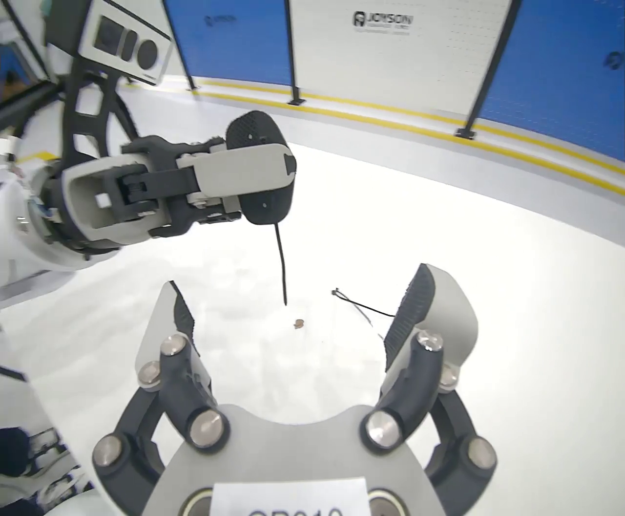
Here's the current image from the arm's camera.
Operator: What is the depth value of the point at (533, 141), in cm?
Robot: About 144.5 centimetres.
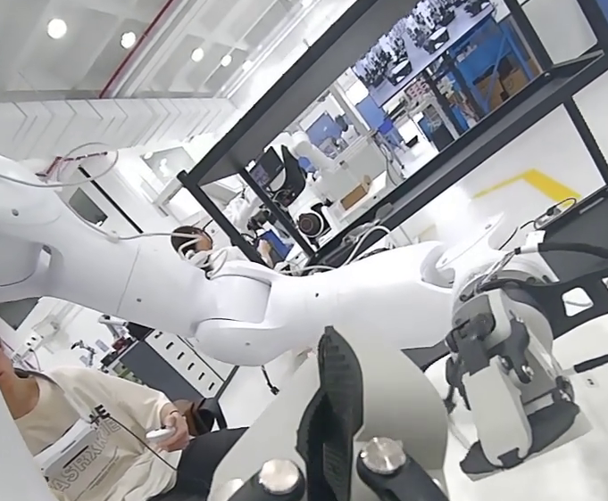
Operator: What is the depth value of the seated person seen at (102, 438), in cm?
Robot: About 89.8 centimetres.
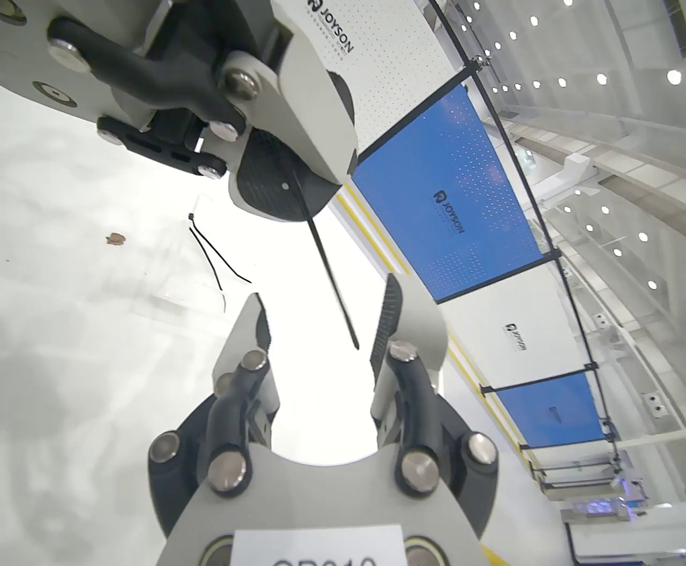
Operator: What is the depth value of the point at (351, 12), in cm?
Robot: About 141.9 centimetres.
